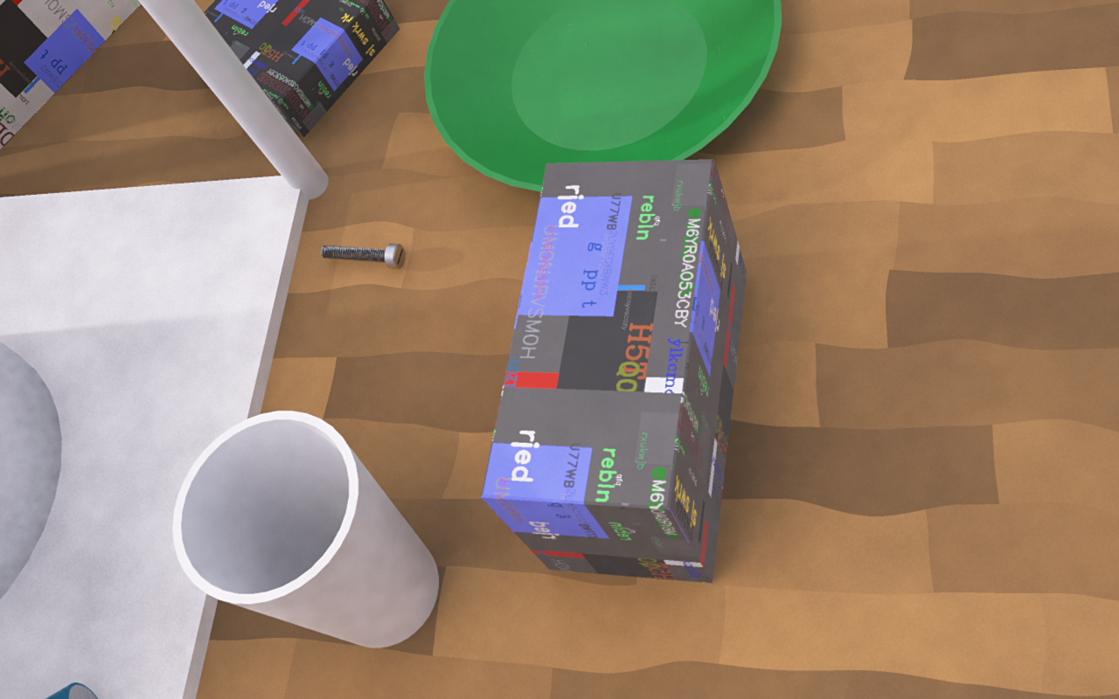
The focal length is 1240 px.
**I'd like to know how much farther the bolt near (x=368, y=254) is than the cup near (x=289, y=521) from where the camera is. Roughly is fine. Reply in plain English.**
Roughly 94 mm farther from the camera.

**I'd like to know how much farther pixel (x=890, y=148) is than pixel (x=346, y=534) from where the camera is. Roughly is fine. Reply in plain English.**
Roughly 126 mm farther from the camera.

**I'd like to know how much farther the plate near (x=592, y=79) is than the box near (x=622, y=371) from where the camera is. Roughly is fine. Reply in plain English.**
Roughly 161 mm farther from the camera.

